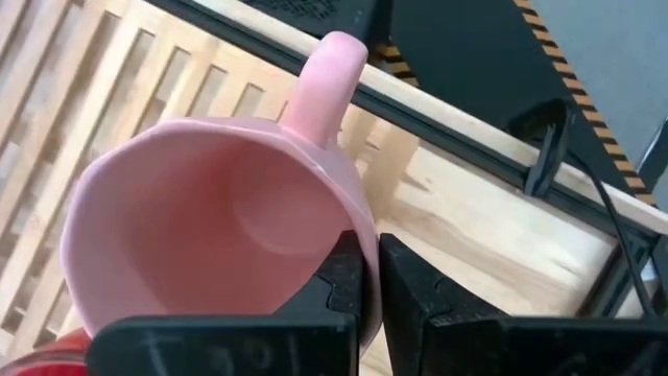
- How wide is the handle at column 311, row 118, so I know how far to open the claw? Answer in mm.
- 18 millimetres
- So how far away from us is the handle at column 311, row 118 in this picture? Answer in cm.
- 10.7 centimetres
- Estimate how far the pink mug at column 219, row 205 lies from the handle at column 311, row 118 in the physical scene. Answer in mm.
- 69 millimetres
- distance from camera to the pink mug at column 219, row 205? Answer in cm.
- 15.1 centimetres
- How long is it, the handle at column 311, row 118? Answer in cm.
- 3.6 centimetres
